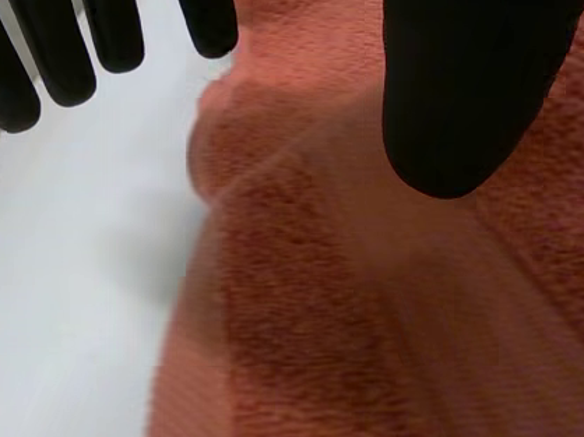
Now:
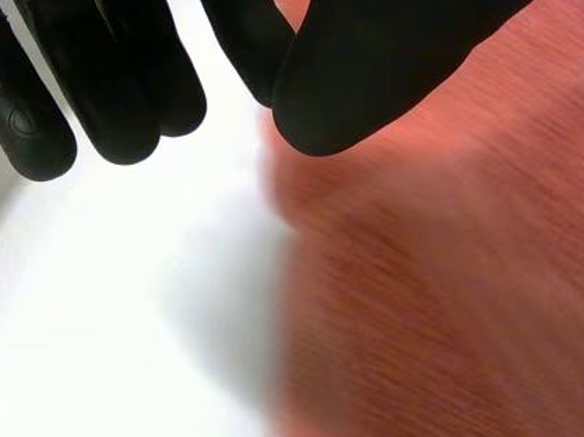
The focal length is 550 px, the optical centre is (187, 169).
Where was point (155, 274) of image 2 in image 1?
[87, 268]
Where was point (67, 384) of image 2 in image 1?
out of view
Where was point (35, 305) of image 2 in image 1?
out of view
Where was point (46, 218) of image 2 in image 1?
out of view
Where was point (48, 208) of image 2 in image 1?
out of view
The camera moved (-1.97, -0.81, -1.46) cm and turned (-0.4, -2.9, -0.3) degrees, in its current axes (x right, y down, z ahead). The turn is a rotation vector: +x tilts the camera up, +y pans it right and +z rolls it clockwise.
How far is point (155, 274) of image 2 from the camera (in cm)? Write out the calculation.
In image 1: (87, 268)
Lens distortion: small
With the camera's turn undone = (87, 268) rotated by (0.4, 2.9, 0.3) degrees = (115, 263)
Shift in x = 115 - 155 = -40 px
Pixels from centre = 115 - 187 = -72 px
Depth = (focal length × move right - pixels from centre × move ahead) / shift = (550 × (-1.97) - (-72) × (-1.46)) / (-40) = (-1083.5 - 105.12) / (-40) = -1188.62 / (-40) = 29.7 cm
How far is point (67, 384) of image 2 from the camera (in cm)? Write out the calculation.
In image 1: out of view, so can't triangulate
Depth ≈ 29.4 cm
